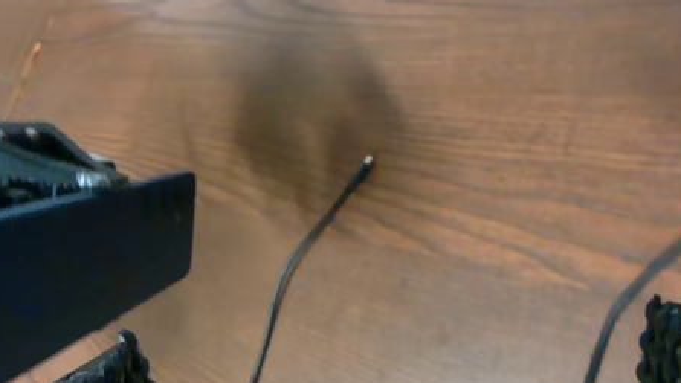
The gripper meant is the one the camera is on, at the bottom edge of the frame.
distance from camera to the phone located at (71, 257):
22.6 centimetres
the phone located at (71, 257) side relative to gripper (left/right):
Left
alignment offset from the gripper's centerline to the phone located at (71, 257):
14.3 centimetres to the left, 5.2 centimetres down
